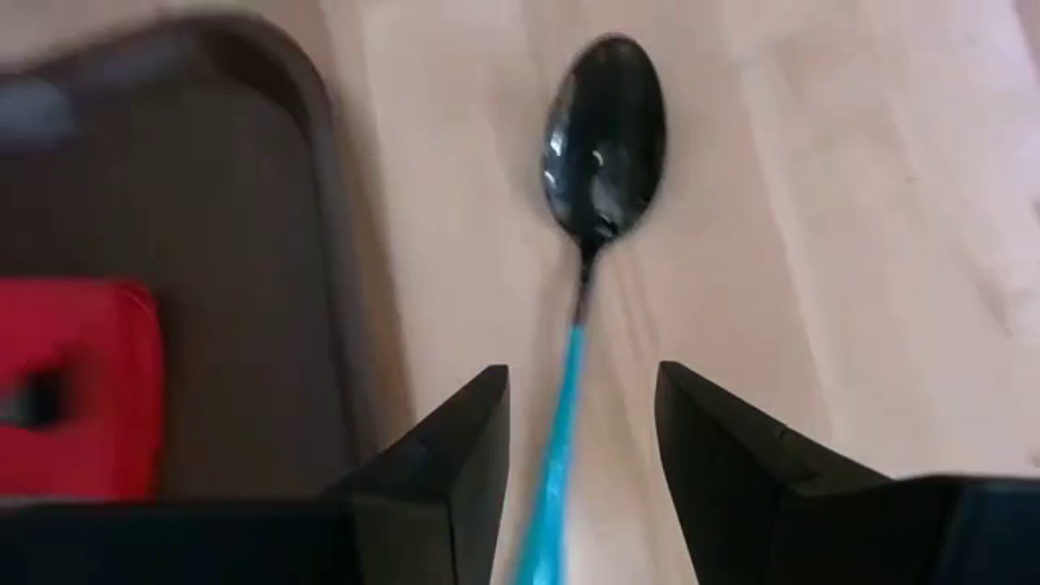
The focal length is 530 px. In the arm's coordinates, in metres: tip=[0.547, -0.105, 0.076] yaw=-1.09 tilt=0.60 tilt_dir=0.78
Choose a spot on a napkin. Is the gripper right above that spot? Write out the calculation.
Napkin: pixel (82, 382)
Spot straight below the gripper: (602, 392)
Error right in the picture ≈ -0.188 m
Error up in the picture ≈ 0.003 m
Picture right, in the arm's axes = (cos(yaw), sin(yaw)) = (cos(-1.09), sin(-1.09)) = (0.462, -0.887)
Picture up, in the arm's axes = (-sin(yaw), cos(yaw)) = (0.887, 0.462)
Move = error right · picture right + error up · picture up = -0.188 · (0.462, -0.887) + 0.003 · (0.887, 0.462) = (-0.084, 0.168) m
Goal = tip + move = (0.547, -0.105) + (-0.084, 0.168) = (0.463, 0.063) m
Length of the move = √((-0.084)² + 0.168²) = 0.188 m
Lined up (within 0.02 m)? 0.188 ≥ 0.02, so no
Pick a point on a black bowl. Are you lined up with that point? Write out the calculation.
Black bowl: pixel (605, 138)
Spot straight below the gripper: (602, 392)
Error right in the picture ≈ 0.005 m
Error up in the picture ≈ 0.079 m
Picture right, in the arm's axes = (cos(yaw), sin(yaw)) = (cos(-1.09), sin(-1.09)) = (0.462, -0.887)
Picture up, in the arm's axes = (-sin(yaw), cos(yaw)) = (0.887, 0.462)
Move = error right · picture right + error up · picture up = 0.005 · (0.462, -0.887) + 0.079 · (0.887, 0.462) = (0.072, 0.032) m
Goal = tip + move = (0.547, -0.105) + (0.072, 0.032) = (0.619, -0.073) m
Length of the move = √(0.072² + 0.032²) = 0.079 m
Lined up (within 0.02 m)? 0.079 ≥ 0.02, so no
